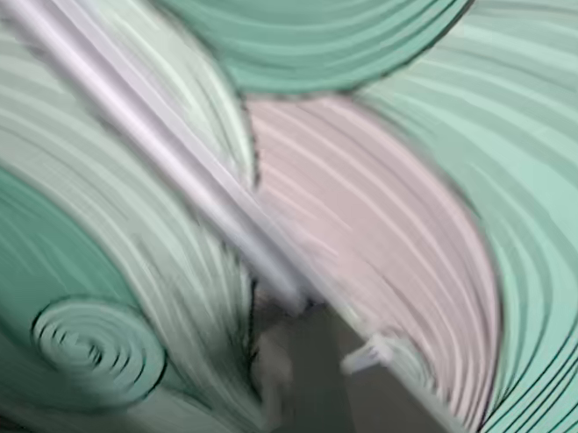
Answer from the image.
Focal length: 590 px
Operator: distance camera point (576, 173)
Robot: roughly 0.474 m
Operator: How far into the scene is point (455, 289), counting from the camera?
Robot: roughly 0.521 m
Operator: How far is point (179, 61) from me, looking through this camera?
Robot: roughly 0.381 m
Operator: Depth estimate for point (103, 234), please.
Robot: roughly 0.450 m
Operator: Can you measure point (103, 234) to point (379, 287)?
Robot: roughly 0.215 m
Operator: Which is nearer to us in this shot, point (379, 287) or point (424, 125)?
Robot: point (424, 125)
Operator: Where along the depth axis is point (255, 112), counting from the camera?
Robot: roughly 0.411 m
